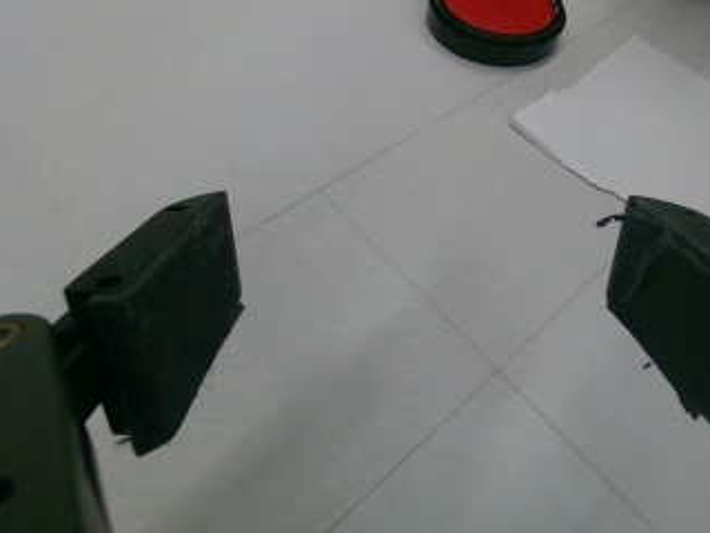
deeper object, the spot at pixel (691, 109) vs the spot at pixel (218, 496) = The spot at pixel (691, 109).
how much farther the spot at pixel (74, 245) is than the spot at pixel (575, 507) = 1.6 inches.
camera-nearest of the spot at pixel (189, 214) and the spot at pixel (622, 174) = The spot at pixel (189, 214).
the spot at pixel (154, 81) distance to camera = 8.4 inches.
